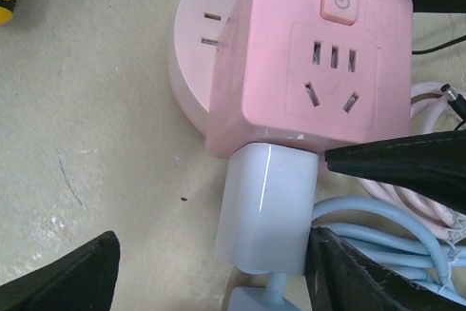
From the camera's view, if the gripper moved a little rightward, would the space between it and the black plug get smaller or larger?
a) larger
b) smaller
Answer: b
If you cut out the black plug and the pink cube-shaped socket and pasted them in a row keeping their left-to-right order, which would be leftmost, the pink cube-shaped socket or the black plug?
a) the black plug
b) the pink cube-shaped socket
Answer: b
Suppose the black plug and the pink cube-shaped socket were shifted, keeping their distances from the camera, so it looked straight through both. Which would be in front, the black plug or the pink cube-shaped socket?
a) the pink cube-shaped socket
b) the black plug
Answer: a
